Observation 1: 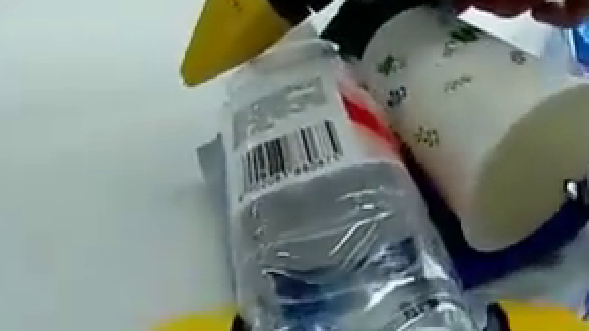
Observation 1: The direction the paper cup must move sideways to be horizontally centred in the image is left.
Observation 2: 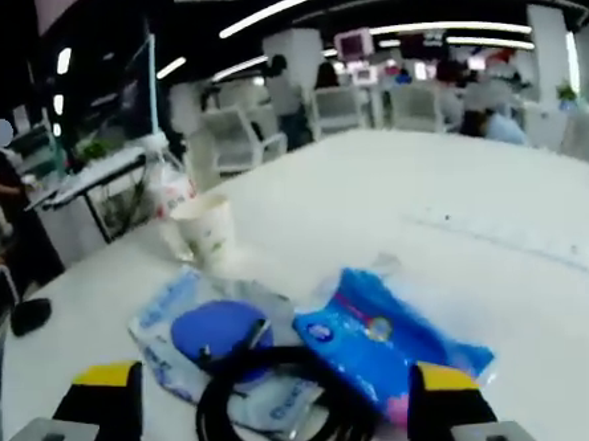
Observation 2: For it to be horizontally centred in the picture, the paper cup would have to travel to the right.
